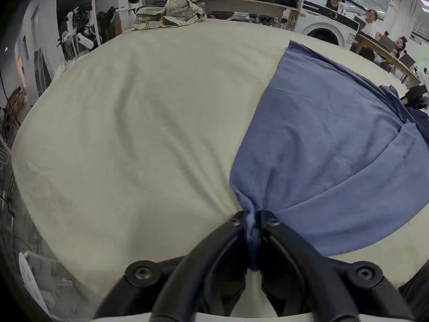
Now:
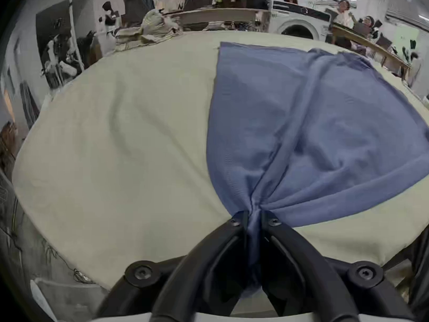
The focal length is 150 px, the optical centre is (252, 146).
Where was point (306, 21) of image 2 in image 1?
[334, 26]
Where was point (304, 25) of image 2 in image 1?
[331, 30]
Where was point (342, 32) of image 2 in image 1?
[368, 43]
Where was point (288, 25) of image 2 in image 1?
[315, 27]
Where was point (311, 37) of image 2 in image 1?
[337, 43]
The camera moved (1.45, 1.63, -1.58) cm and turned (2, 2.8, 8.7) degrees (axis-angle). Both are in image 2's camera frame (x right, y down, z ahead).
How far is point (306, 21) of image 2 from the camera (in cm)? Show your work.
Same point in image 1: (334, 26)
Lens distortion: too large to triangulate
Depth ~ 101.1 cm
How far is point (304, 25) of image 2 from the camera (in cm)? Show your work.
Same point in image 1: (331, 30)
Lens distortion: too large to triangulate
Depth ~ 104.9 cm
